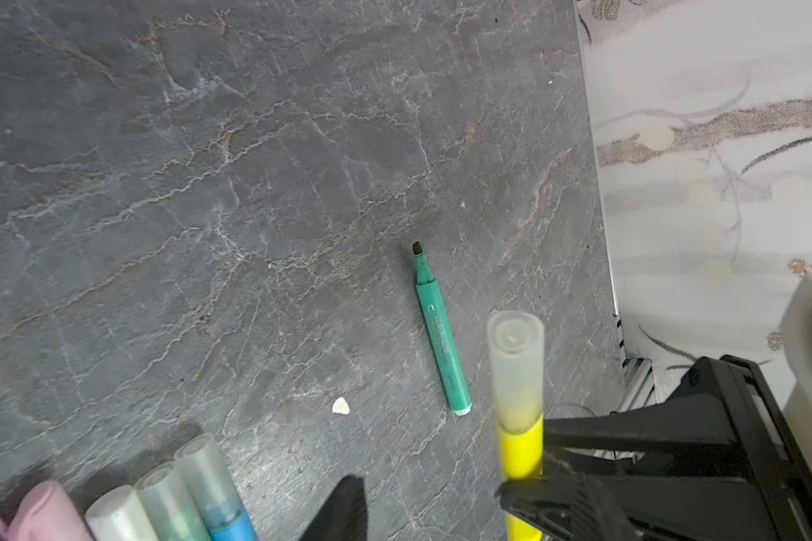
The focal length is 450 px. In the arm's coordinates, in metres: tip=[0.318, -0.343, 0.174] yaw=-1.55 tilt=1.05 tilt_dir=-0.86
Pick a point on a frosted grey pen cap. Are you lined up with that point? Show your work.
Frosted grey pen cap: at (200, 460)
Going straight down, the gripper lands at: (158, 399)
Offset right in the picture ≈ 0.013 m
Offset up in the picture ≈ -0.024 m
Picture right, in the arm's axes = (cos(yaw), sin(yaw)) = (cos(-1.55), sin(-1.55)) = (0.021, -1.000)
Picture up, in the arm's axes = (-sin(yaw), cos(yaw)) = (1.000, 0.021)
Move = offset right × picture right + offset up × picture up = 0.013 × (0.021, -1.000) + (-0.024) × (1.000, 0.021) = (-0.024, -0.014) m
Target = tip + move = (0.318, -0.343) + (-0.024, -0.014) = (0.294, -0.357) m
Length of the move = √((-0.024)² + (-0.014)²) = 0.028 m
Lined up (within 0.02 m)? 0.028 ≥ 0.02, so no
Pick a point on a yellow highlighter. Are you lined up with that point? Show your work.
Yellow highlighter: at (514, 331)
Going straight down, the gripper lands at: (158, 399)
Offset right in the picture ≈ 0.027 m
Offset up in the picture ≈ 0.030 m
Picture right, in the arm's axes = (cos(yaw), sin(yaw)) = (cos(-1.55), sin(-1.55)) = (0.021, -1.000)
Picture up, in the arm's axes = (-sin(yaw), cos(yaw)) = (1.000, 0.021)
Move = offset right × picture right + offset up × picture up = 0.027 × (0.021, -1.000) + 0.030 × (1.000, 0.021) = (0.031, -0.026) m
Target = tip + move = (0.318, -0.343) + (0.031, -0.026) = (0.349, -0.369) m
Length of the move = √(0.031² + (-0.026)²) = 0.040 m
Lined up (within 0.02 m)? 0.040 ≥ 0.02, so no
